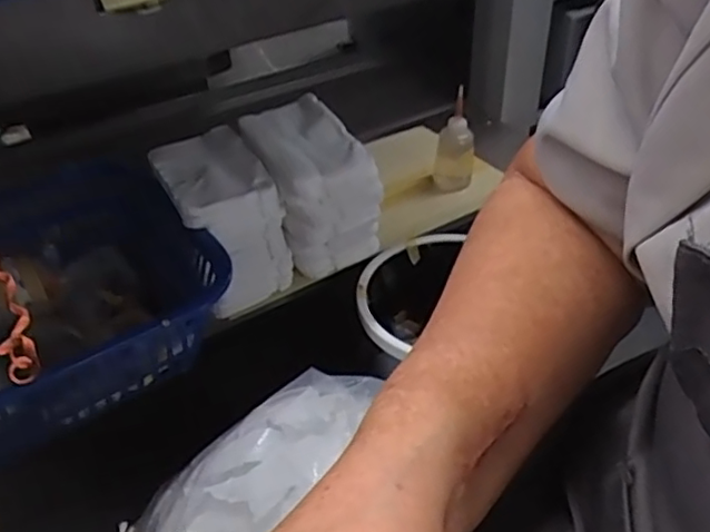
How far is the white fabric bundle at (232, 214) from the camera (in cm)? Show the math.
Endpoints: (196, 136), (265, 299)
True span ≈ 25.8 cm
Span in the image = sqrt((265 - 196)^2 + (299 - 136)^2) = 177 px
Focal length ≈ 670 px
Distance from the camera = focal length * true span / span in the image = 670 * 25.8 / 177 = 97.7 cm
